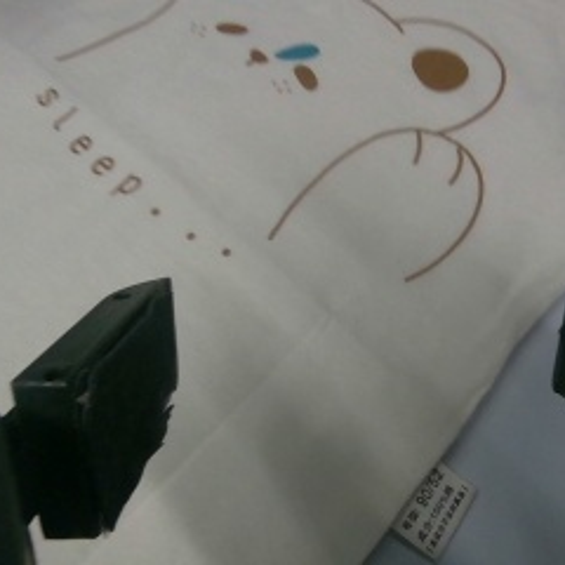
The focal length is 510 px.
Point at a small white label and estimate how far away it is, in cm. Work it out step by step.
Location: (427, 521)
Endpoints: (413, 494), (457, 526)
Apparent span = √((457 - 413)² + (526 - 494)²) = 54 px
Physical span ≈ 1.2 cm
Depth = focal length × physical span / apparent span = 510 × 1.2 / 54 = 11.3 cm
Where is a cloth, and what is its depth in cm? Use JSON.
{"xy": [323, 158], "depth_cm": 16.9}
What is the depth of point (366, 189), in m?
0.163
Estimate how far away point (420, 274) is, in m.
0.148
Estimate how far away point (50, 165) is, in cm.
17.2
